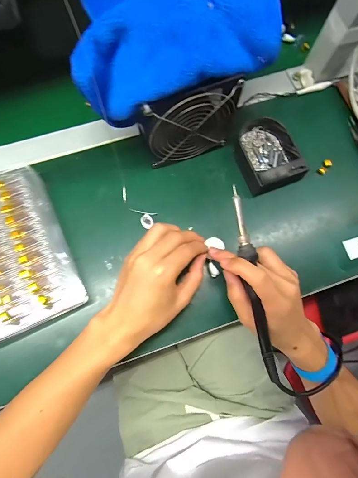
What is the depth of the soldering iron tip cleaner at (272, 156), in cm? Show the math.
Edges: (253, 120), (282, 186)
True span ≈ 10.2 cm
Span in the image = sqrt((282 - 253)^2 + (186 - 120)^2) = 72 px
Focal length ≈ 260 px
Depth = focal length * true span / span in the image = 260 * 10.2 / 72 = 36.8 cm
